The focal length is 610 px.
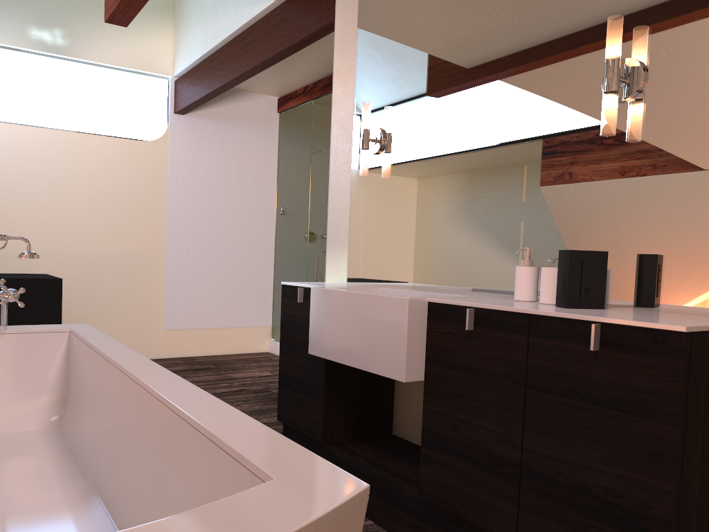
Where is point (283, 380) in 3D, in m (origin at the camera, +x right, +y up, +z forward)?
(-0.32, -0.41, 2.80)

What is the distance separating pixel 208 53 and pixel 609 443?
14.5 feet

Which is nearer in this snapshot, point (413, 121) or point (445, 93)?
point (445, 93)

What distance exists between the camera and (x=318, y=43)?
4508 millimetres

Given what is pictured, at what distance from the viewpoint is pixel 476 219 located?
2282 mm

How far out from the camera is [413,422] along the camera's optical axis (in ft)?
8.61

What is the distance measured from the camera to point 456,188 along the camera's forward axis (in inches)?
93.6

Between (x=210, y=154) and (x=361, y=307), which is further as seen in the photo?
(x=210, y=154)

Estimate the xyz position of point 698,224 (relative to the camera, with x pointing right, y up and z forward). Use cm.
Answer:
(90, 17, 161)

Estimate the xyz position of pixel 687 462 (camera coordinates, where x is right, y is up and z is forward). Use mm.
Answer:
(717, -369, 1319)

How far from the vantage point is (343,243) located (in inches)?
121

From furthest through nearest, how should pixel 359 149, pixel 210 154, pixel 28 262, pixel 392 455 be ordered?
1. pixel 210 154
2. pixel 28 262
3. pixel 359 149
4. pixel 392 455

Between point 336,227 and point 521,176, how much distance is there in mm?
1226

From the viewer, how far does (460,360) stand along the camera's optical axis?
1834 millimetres

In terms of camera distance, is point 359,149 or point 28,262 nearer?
point 359,149

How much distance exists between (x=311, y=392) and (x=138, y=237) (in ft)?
11.1

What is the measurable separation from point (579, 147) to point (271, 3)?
2.65m

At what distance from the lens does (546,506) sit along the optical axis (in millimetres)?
1586

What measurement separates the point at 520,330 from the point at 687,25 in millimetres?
938

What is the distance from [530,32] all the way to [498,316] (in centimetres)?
106

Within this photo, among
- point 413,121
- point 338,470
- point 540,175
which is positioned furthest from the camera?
point 413,121

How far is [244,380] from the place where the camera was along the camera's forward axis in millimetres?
4712

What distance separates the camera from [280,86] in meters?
5.68
